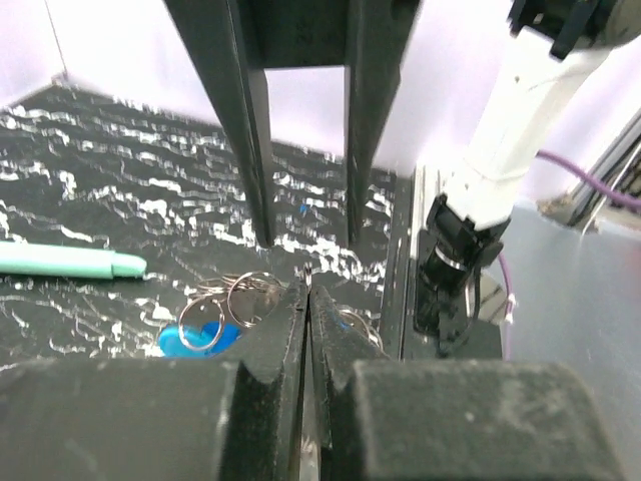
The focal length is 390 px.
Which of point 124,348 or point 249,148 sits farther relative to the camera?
point 124,348

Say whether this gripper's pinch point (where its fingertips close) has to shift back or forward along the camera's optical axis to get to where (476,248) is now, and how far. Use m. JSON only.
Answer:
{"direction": "forward", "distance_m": 0.305}

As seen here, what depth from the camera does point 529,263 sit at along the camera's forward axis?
63.2 centimetres

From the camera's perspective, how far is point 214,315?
457 mm

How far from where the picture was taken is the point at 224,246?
54.5cm

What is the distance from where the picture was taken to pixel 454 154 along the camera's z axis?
0.746 meters

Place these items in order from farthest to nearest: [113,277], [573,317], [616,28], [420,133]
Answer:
[420,133]
[573,317]
[113,277]
[616,28]

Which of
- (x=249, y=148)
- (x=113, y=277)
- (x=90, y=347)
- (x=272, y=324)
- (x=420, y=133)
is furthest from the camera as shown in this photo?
(x=420, y=133)

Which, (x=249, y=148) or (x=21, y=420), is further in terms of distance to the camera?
(x=249, y=148)

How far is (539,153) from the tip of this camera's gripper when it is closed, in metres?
0.353

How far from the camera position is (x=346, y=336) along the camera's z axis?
3.62 inches

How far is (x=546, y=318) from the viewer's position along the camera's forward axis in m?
0.553

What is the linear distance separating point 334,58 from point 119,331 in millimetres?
390

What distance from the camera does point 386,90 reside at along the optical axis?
0.388ft

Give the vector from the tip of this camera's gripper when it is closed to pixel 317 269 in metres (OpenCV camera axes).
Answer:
(0.009, 0.017, 0.394)

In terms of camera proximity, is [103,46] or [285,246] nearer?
[285,246]

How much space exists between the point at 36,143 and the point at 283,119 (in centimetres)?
41.9

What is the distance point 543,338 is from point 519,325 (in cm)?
3.4

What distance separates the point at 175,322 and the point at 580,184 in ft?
2.360

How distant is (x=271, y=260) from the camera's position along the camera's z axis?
1.775ft

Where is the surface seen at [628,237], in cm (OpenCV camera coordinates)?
(59.4, -1.1, 72.9)

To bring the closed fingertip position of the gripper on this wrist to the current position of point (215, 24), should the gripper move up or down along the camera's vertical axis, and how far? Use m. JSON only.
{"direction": "up", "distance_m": 0.079}

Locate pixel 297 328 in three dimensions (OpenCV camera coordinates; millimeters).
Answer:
(-4, 22, 100)

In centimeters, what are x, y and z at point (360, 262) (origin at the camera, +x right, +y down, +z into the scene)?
(6.8, 2.6, 56.7)

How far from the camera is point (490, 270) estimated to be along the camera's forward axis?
600mm

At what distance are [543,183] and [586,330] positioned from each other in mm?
306

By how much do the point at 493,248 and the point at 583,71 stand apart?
202mm
